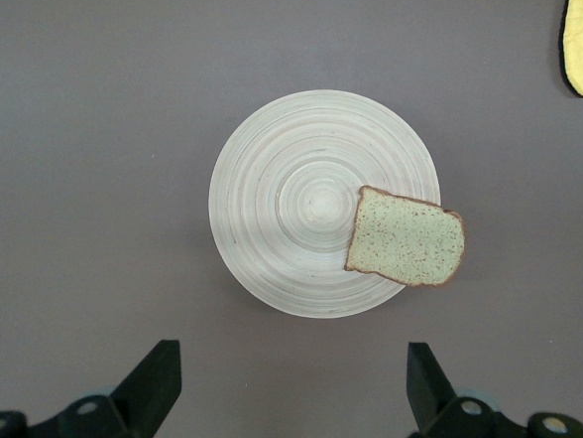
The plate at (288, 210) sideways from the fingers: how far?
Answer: It's 0.035 m left.
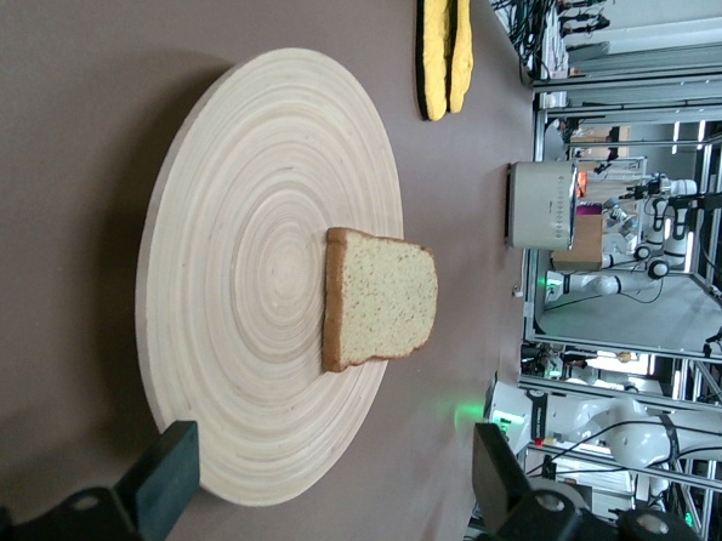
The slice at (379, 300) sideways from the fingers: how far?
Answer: It's 0.020 m right.
